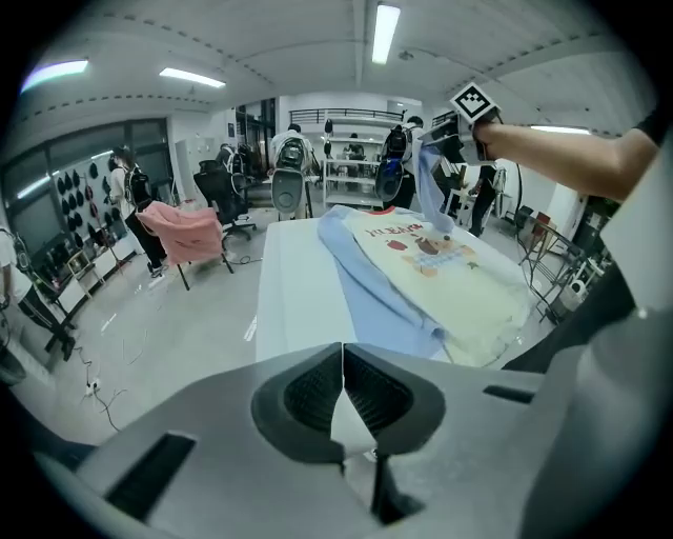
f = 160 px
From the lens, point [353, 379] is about 8.7 centimeters away.
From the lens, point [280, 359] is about 7.6 centimeters away.
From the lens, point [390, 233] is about 48.7 centimeters away.
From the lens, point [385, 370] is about 6.6 centimeters away.
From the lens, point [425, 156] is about 30.8 centimeters away.
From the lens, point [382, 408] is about 6.6 centimeters away.
